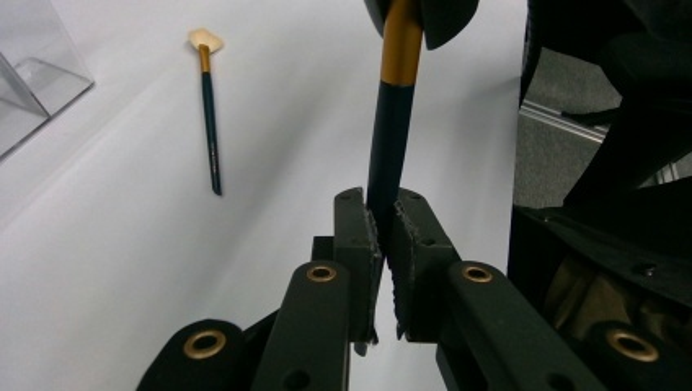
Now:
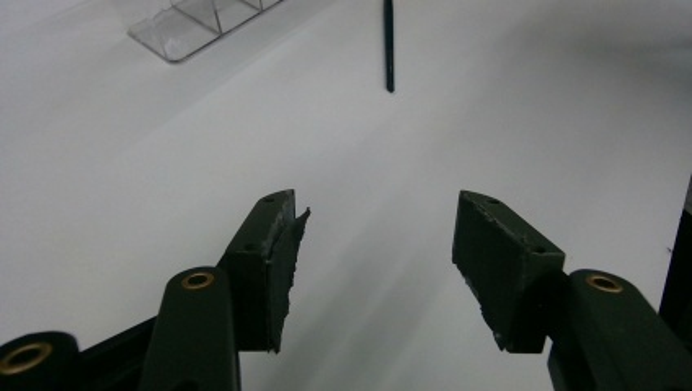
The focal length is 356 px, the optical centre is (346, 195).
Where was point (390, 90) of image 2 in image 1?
[219, 194]
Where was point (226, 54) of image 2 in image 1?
[5, 186]
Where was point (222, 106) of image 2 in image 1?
[6, 263]
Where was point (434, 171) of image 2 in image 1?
[277, 281]
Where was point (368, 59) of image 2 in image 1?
[191, 156]
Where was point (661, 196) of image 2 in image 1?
[491, 246]
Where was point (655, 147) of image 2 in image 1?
[481, 194]
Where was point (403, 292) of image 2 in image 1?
out of view
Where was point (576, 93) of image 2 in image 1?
[409, 151]
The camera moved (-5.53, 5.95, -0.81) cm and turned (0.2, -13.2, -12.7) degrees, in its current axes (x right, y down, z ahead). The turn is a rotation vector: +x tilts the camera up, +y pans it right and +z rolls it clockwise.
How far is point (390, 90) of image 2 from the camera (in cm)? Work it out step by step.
Match in image 1: (219, 194)
Lens distortion: small
Corrected for the turn = (219, 194) rotated by (-0.2, 13.2, 12.7) degrees = (308, 178)
Parallax in y = 178 - 90 = 88 px
Pixels from centre = 178 - 195 = -17 px
Depth = (focal length * move down - pixels from centre * move ahead) / parallax = (356 * 5.95 - (-17) * (-0.81)) / 88 = (2118.2 - 13.77) / 88 = 2104.43 / 88 = 23.9 cm
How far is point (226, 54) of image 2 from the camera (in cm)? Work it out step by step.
Match in image 1: (5, 186)
Lens distortion: small
Corrected for the turn = (5, 186) rotated by (-0.2, 13.2, 12.7) degrees = (143, 134)
Parallax in x = 143 - 226 = -83 px
Pixels from centre = 143 - 346 = -203 px
Depth = (focal length * move right - pixels from centre * move ahead) / parallax = (356 * (-5.53) - (-203) * (-0.81)) / (-83) = (-1968.68 - 164.43) / (-83) = -2133.11 / (-83) = 25.7 cm
